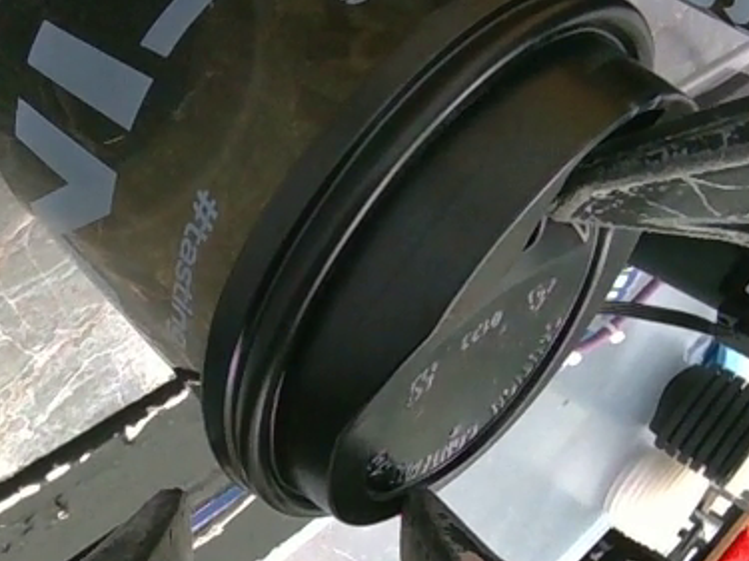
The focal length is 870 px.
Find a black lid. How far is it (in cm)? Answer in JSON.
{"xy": [414, 294], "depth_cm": 9.9}
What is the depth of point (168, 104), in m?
0.117
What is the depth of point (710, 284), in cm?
39.1
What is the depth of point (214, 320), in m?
0.105
